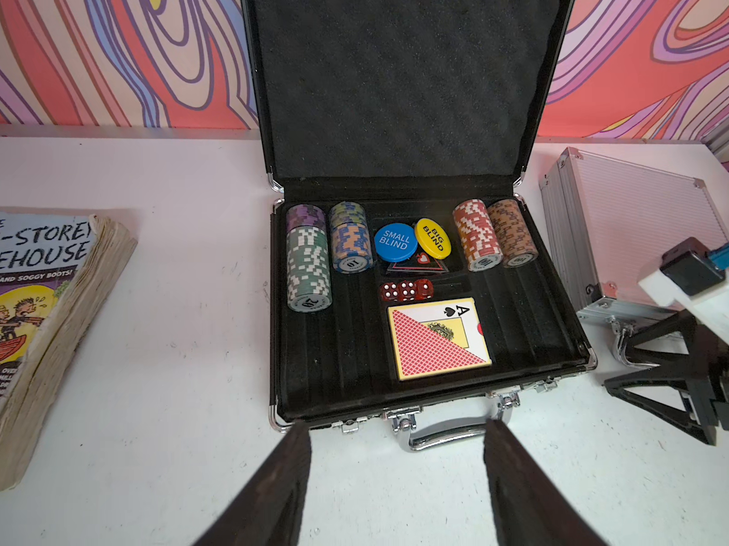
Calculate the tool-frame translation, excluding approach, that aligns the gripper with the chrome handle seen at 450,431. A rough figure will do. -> The alignment correction needed for the chrome handle seen at 450,431 in the gripper's own frame is 5 centimetres to the right and 16 centimetres down.
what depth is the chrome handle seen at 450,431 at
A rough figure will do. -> It's roughly 28 centimetres from the lens.
